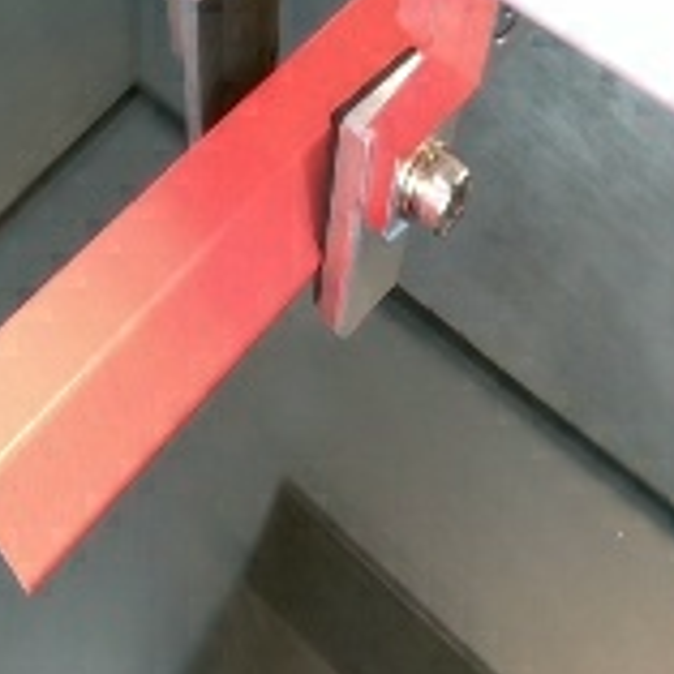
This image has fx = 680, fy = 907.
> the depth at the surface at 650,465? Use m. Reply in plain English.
The surface at 650,465 sits about 0.344m away.
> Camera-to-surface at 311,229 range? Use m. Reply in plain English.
The depth is 0.143m.
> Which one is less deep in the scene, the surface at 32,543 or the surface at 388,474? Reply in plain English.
The surface at 32,543.
